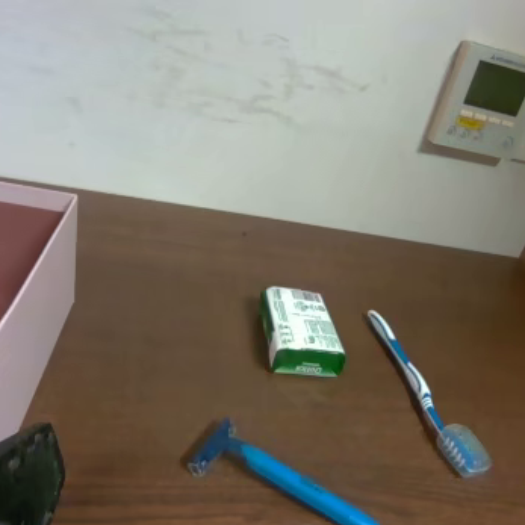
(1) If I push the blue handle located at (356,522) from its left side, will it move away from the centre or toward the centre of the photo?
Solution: away from the centre
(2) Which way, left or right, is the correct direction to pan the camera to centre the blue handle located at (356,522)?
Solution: right
